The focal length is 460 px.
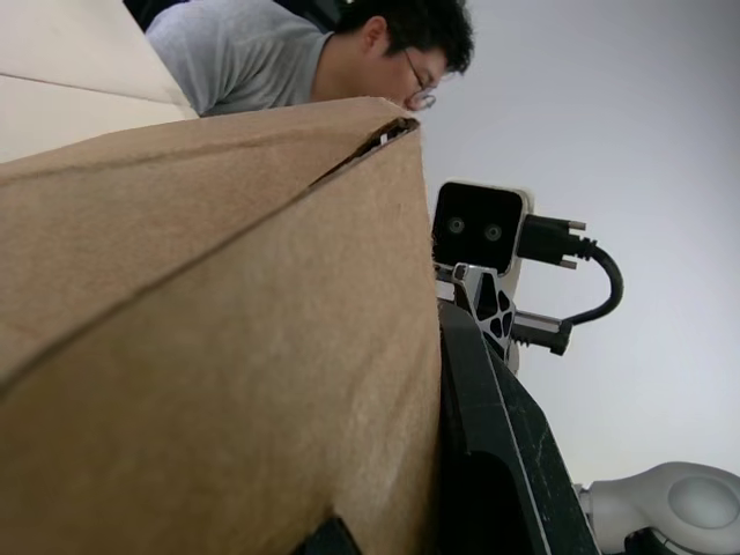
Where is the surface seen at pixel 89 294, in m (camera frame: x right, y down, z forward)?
(-0.028, 0.002, 0.045)

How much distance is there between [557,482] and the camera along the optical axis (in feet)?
0.186

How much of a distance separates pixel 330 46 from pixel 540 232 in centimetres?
72.2

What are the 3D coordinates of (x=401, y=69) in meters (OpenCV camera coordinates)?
(0.055, -0.362, 0.797)

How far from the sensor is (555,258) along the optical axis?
20.4 centimetres

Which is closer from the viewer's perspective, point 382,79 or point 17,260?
point 17,260

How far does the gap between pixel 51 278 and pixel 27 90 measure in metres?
0.353

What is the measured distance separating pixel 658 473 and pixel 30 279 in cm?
36.6

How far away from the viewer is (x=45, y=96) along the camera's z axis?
0.325 meters

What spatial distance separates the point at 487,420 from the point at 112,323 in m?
0.046

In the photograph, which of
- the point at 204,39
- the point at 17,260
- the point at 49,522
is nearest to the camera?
the point at 49,522

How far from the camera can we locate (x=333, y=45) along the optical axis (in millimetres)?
795

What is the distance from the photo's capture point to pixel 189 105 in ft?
2.052

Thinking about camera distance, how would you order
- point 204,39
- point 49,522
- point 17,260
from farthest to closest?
point 204,39 > point 17,260 > point 49,522

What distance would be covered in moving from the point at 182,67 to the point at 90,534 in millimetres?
818

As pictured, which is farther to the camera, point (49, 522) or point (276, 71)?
point (276, 71)

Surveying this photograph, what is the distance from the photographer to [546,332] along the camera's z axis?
20.3 cm

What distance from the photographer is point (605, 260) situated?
21.2 cm

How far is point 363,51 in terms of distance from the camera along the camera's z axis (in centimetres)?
78.8

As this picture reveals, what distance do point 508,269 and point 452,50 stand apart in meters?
0.724

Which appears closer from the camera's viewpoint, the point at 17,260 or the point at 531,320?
the point at 17,260

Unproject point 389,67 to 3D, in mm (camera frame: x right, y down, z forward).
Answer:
(32, -365, 795)

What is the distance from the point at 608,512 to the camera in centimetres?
29.6
